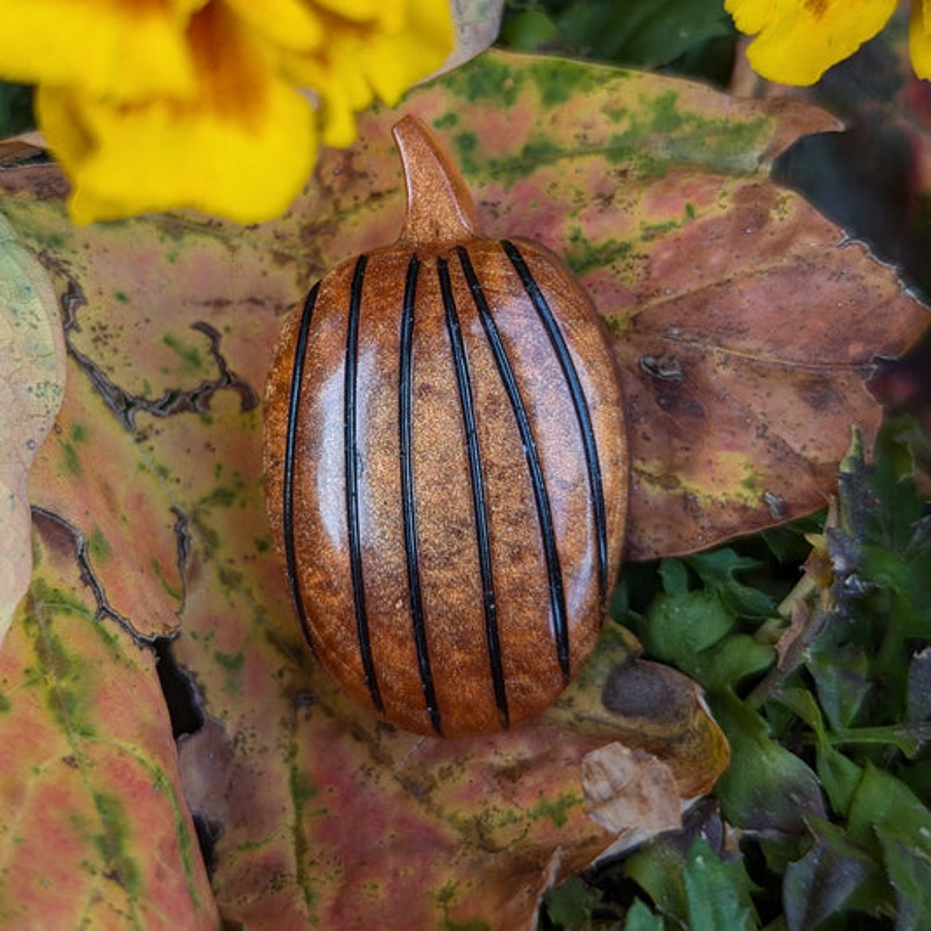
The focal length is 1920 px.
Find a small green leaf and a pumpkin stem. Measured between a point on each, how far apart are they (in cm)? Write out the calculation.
Small green leaf: at (762, 776), depth ≈ 16.0 cm
Pumpkin stem: at (432, 191), depth ≈ 15.5 cm
Gap across the image ≈ 5.5 cm
Depth gap = 16.0 - 15.5 = 0.5 cm
Straight-line distance = sqrt(gap across the image^2 + depth gap^2) = sqrt(5.5^2 + 0.5^2) = 5.5 cm
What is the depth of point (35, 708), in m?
0.148
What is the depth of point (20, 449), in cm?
14.5
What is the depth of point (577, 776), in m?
0.161
